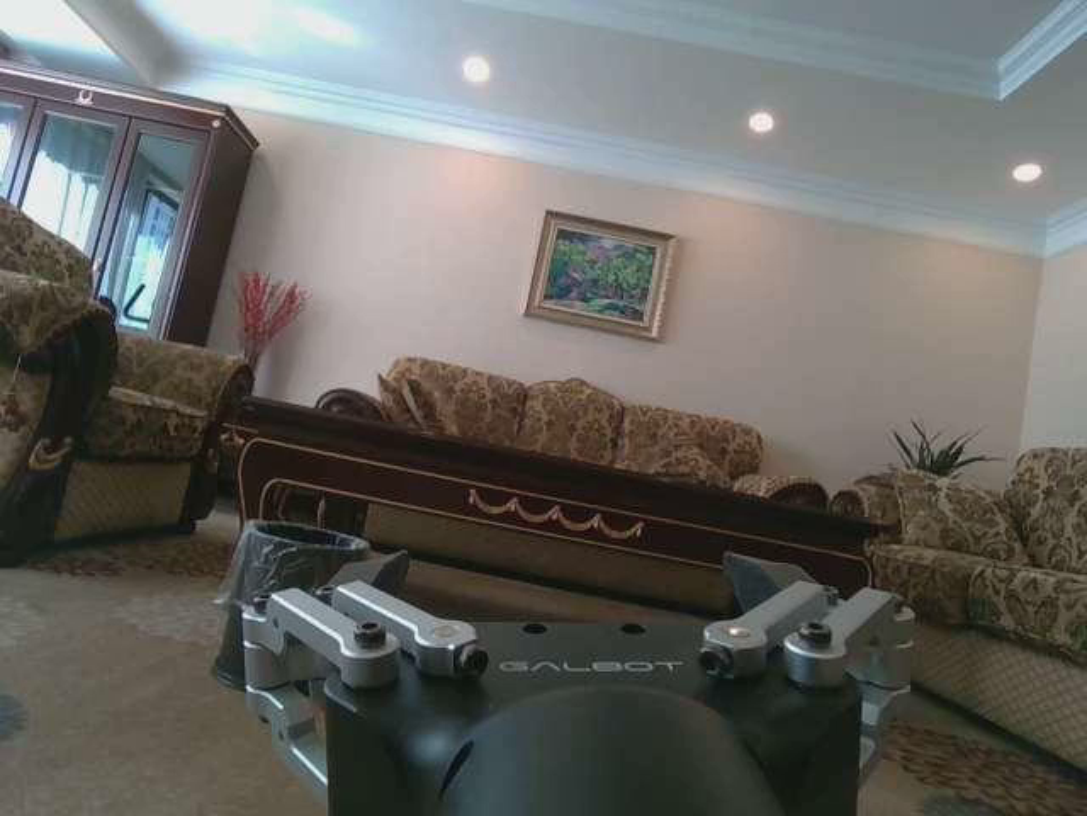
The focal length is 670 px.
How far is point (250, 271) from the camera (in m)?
3.919
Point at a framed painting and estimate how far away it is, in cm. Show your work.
Location: (602, 271)
Edge pixels: (536, 262), (666, 288)
Apparent size = sqrt((666 - 536)^2 + (288 - 262)^2) = 133 px
Real size: about 77.9 cm
Depth = focal length * real size / apparent size = 670 * 77.9 / 133 = 392.4 cm
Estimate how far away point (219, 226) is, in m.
3.769
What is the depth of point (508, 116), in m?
3.971
